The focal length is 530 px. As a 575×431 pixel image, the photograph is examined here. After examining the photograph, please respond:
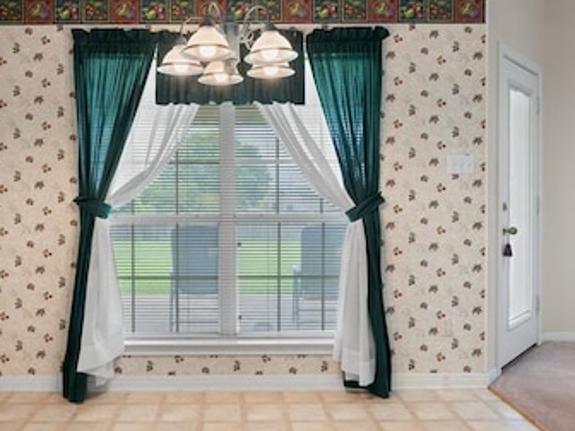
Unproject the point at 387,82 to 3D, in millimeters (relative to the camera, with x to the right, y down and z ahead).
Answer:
(635, -864, 3546)

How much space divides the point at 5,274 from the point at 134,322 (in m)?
0.89

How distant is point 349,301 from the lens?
347 cm

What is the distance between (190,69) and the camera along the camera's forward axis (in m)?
1.97

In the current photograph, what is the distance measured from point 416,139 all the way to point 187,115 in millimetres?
1503

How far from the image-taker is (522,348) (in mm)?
4214

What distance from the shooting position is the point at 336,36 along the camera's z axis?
136 inches

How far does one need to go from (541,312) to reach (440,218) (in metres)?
1.55

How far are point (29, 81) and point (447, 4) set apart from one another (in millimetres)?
2754

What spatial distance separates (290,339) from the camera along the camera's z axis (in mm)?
3611

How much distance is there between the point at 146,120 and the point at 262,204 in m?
0.95

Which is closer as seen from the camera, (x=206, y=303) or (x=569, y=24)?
(x=206, y=303)

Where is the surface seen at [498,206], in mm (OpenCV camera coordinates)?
(1392, -66, 3751)

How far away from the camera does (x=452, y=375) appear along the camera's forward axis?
3.67 meters

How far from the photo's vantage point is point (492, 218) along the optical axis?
3.70 meters

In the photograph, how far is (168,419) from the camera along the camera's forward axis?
3033mm

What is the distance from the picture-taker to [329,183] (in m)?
3.51

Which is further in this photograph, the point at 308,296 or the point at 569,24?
the point at 569,24

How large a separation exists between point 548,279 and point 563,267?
0.50 feet

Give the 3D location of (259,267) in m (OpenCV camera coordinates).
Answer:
(-0.20, 0.35, 3.59)

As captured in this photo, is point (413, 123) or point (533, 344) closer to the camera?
point (413, 123)
